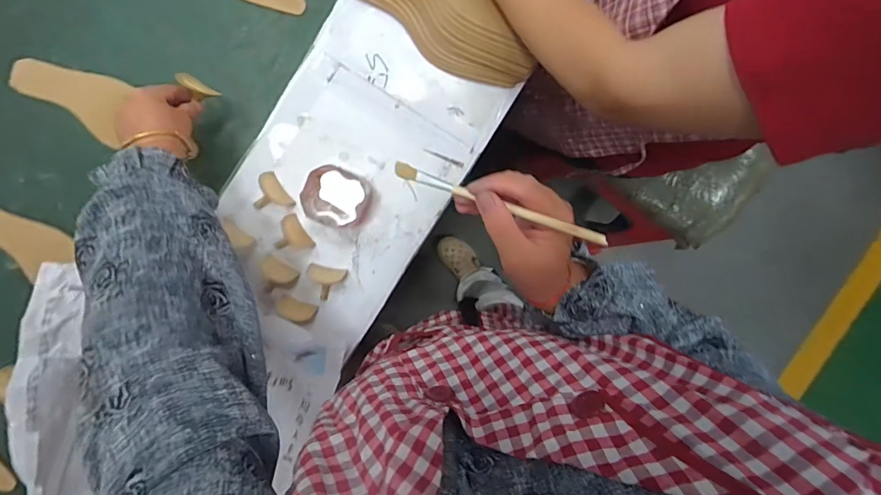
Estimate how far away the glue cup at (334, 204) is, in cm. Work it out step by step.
Opposite edges: (304, 185), (369, 213)
Real span across the line of sight ≈ 8.5 cm
Span in pixels = √((369 - 304)² + (213 - 185)²) = 71 px
Focal length ≈ 450 px
Depth = focal length × real span / span in pixels = 450 × 8.5 / 71 = 53.9 cm
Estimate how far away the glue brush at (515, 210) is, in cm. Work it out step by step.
Opposite edges: (394, 168), (608, 245)
Real span across the line of sight ≈ 16.9 cm
Span in pixels = √((608 - 394)² + (245 - 168)²) = 227 px
Depth = focal length × real span / span in pixels = 450 × 16.9 / 227 = 33.5 cm
